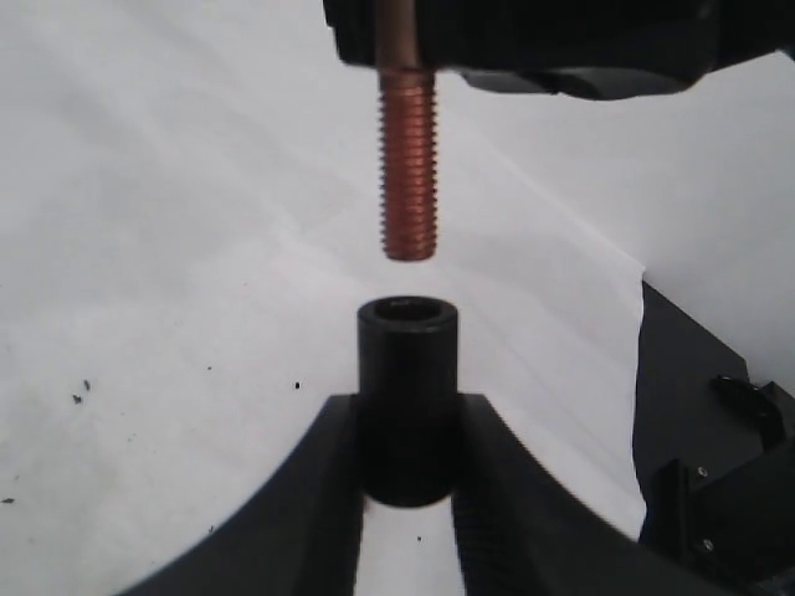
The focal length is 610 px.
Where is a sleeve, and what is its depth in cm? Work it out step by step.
Pixel: (409, 397)
Edges: (408, 296), (408, 507)
Apparent size = 507 - 296 = 211 px
Actual size ~ 3.8 cm
Depth = focal length * actual size / apparent size = 610 * 3.8 / 211 = 11.0 cm
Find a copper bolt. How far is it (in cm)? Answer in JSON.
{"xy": [409, 174], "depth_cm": 10.1}
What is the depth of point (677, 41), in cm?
10.0
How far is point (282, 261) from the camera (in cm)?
39.8
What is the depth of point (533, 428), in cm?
41.7
